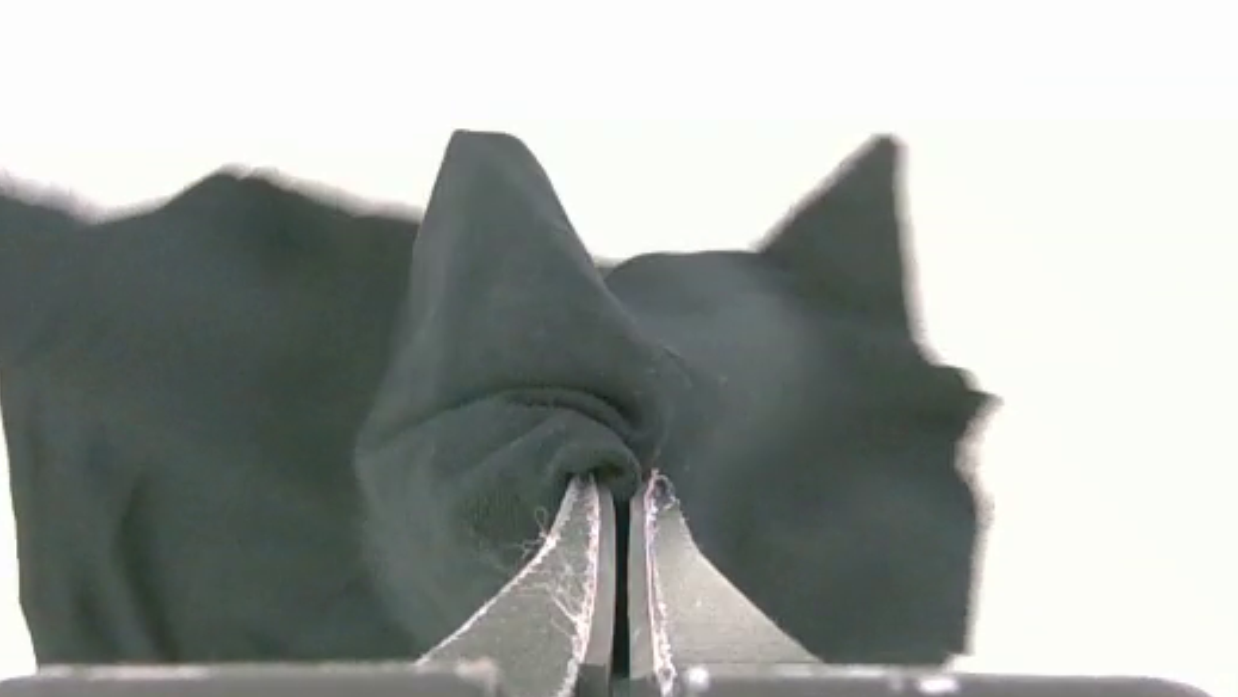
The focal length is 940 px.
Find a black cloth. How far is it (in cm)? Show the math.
Location: (299, 416)
Edges: (1, 399), (984, 396)
Size in pixels = √((984 − 1)² + (399 − 396)²) = 983 px
True size ≈ 36.4 cm
Depth = focal length × true size ÷ size in pixels = 940 × 36.4 ÷ 983 = 34.8 cm
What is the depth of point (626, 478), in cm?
13.7
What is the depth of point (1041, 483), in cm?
34.7
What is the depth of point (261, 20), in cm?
37.5
